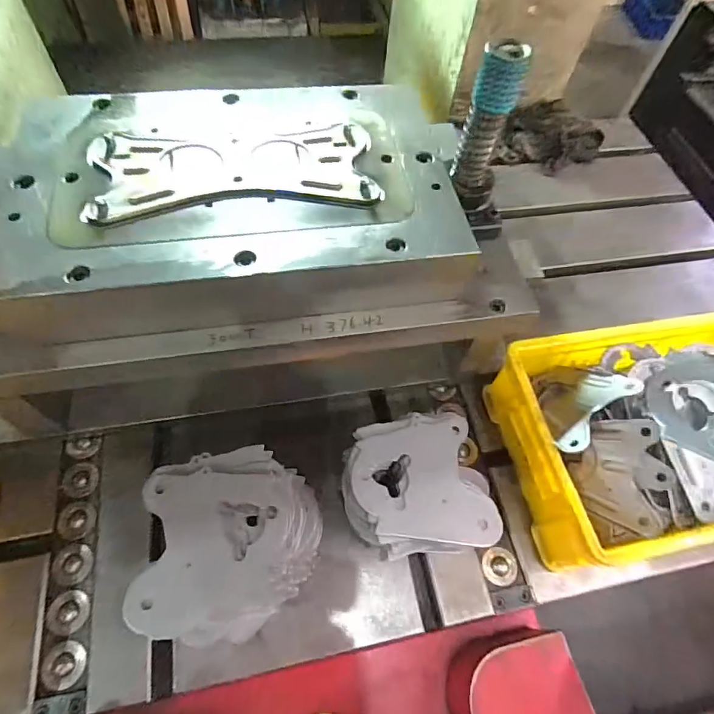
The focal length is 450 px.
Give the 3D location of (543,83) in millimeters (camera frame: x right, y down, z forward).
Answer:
(404, -594, 979)

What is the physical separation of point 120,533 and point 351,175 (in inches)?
19.66

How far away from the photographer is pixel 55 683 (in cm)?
48.6

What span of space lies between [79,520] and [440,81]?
1.087 m

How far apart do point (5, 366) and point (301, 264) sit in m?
0.325

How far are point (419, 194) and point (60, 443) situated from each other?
55.5 centimetres

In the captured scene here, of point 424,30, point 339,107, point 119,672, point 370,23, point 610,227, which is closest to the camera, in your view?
point 119,672

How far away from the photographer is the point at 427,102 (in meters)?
1.113

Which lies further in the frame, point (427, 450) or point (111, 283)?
point (427, 450)

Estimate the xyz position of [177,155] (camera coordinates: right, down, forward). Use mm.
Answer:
(-199, -223, 500)

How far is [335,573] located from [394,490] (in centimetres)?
15.4

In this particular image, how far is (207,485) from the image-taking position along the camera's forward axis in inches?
17.58

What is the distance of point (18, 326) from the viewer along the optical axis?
449 millimetres

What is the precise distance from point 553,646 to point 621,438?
0.774ft

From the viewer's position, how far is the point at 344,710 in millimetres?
494

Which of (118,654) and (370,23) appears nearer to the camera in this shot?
(118,654)

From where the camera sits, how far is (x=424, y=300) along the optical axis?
53.4cm

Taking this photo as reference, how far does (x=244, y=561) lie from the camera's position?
1.374 ft

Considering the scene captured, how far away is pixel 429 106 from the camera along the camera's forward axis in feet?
3.667

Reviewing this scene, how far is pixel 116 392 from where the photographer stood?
2.072 feet

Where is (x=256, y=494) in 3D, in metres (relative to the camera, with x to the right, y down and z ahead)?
(-0.100, 0.138, 0.451)

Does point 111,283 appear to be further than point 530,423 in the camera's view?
No

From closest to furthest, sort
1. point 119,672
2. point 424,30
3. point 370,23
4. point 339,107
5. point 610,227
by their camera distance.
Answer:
point 119,672 < point 339,107 < point 610,227 < point 424,30 < point 370,23
